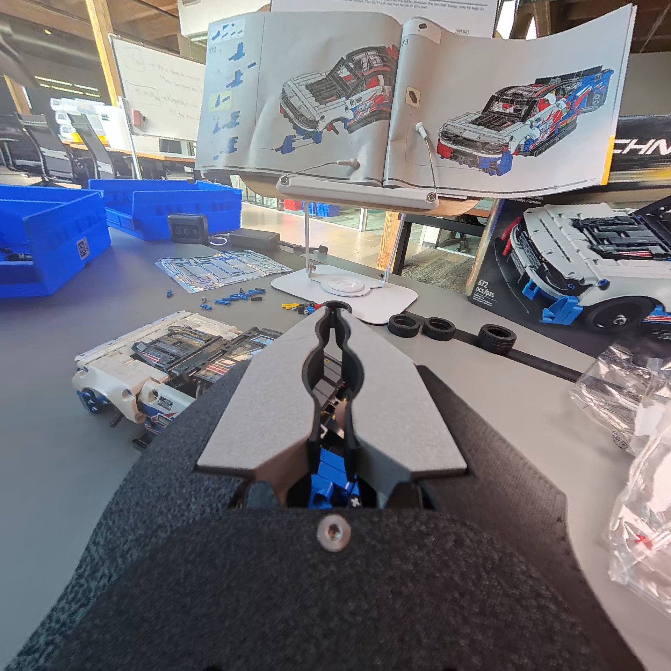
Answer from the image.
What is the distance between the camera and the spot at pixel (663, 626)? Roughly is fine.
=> roughly 15cm
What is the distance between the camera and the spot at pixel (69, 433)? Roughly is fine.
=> roughly 21cm
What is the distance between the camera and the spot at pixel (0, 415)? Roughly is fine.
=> roughly 22cm
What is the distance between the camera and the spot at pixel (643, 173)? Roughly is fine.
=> roughly 30cm
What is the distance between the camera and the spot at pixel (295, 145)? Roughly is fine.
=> roughly 36cm
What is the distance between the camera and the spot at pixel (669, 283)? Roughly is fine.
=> roughly 30cm
